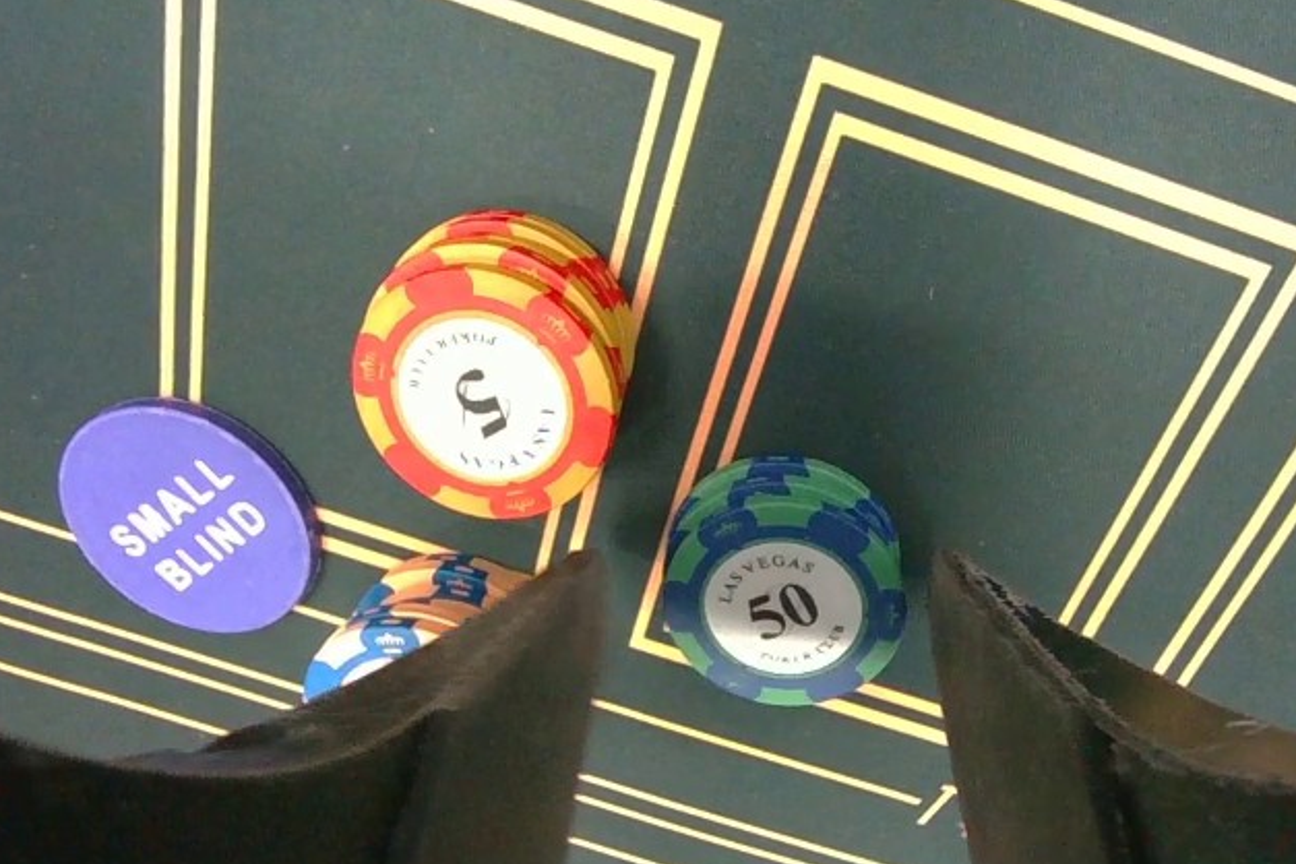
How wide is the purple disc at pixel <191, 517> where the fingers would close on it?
It's about 1.9in across.
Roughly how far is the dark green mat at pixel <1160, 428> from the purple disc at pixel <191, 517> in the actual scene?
Looks like 6.7in.
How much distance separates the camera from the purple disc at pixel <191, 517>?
The depth is 6.4in.
